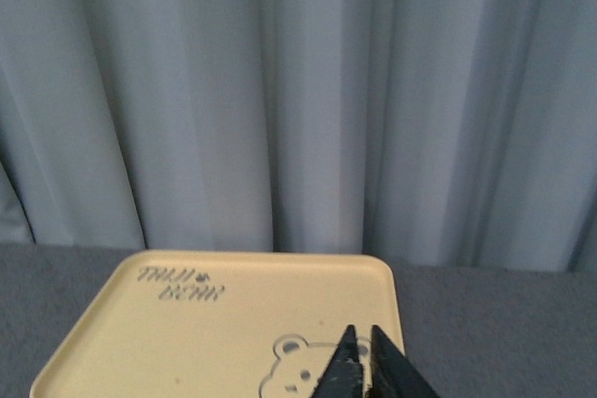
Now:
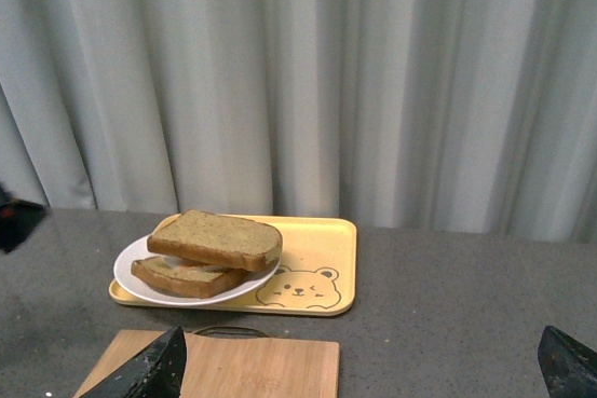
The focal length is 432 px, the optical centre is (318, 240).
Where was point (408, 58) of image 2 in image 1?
[476, 31]
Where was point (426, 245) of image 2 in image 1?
[488, 293]
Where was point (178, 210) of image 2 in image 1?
[145, 244]
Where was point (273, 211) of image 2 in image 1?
[274, 246]
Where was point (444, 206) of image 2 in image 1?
[503, 235]
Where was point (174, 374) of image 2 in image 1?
on the gripper
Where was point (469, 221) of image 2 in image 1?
[539, 255]
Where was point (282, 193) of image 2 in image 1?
[285, 221]
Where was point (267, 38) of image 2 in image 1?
[265, 2]
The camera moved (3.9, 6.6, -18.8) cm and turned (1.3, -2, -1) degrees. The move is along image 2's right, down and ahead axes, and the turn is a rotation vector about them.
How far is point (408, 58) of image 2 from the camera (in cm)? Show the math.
In image 1: (476, 31)
Lens distortion: small
Corrected for the turn = (476, 31) rotated by (-1.3, 2, 1) degrees = (495, 43)
Parallax in x = 495 − 408 = 87 px
Pixels from centre = 495 − 318 = 177 px
Depth = (focal length × move right − pixels from centre × move ahead) / parallax = (432 × 3.9 − 177 × (-18.8)) / 87 = (1684.8 − (-3327.6)) / 87 = 5012.4 / 87 = 57.6 cm
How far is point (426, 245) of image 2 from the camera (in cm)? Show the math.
In image 1: (488, 293)
Lens distortion: small
Corrected for the turn = (488, 293) rotated by (-1.3, 2, 1) degrees = (505, 307)
Parallax in x = 505 − 426 = 79 px
Pixels from centre = 505 − 318 = 187 px
Depth = (focal length × move right − pixels from centre × move ahead) / parallax = (432 × 3.9 − 187 × (-18.8)) / 79 = (1684.8 − (-3515.6)) / 79 = 5200.4 / 79 = 65.8 cm
